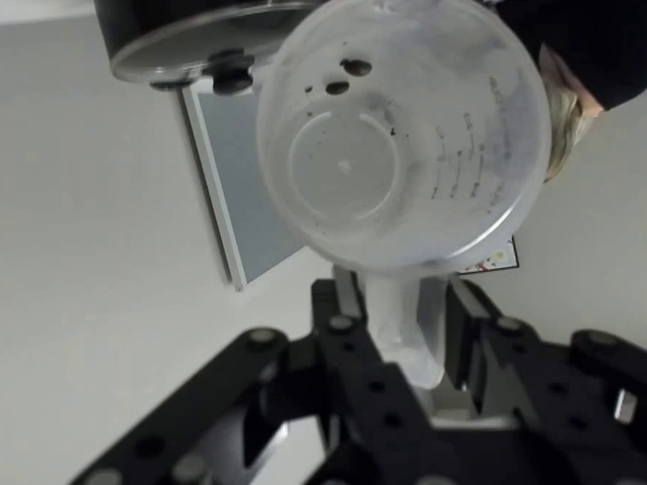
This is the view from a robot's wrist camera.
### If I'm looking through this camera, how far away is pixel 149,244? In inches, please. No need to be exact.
Estimated at 44 inches.

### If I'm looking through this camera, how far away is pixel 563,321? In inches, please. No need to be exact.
Estimated at 107 inches.

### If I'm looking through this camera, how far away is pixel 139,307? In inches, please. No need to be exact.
Estimated at 42 inches.

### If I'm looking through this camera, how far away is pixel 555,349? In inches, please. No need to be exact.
Estimated at 5 inches.

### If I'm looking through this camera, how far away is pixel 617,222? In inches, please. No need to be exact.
Estimated at 99 inches.

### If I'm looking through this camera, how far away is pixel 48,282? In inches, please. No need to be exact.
Estimated at 35 inches.

